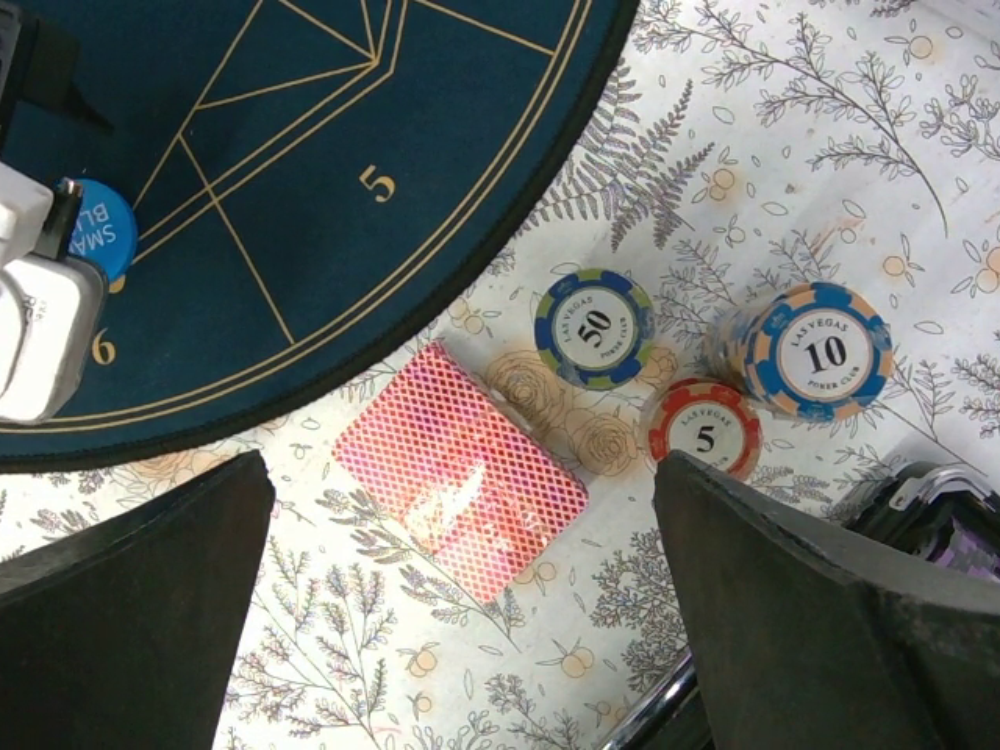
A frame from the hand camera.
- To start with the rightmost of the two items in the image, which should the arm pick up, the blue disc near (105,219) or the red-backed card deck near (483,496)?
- the red-backed card deck
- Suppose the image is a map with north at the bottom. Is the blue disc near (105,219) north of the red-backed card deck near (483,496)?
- no
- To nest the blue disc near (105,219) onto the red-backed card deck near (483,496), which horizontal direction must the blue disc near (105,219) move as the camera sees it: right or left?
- right
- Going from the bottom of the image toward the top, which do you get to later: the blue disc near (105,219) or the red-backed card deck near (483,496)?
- the blue disc
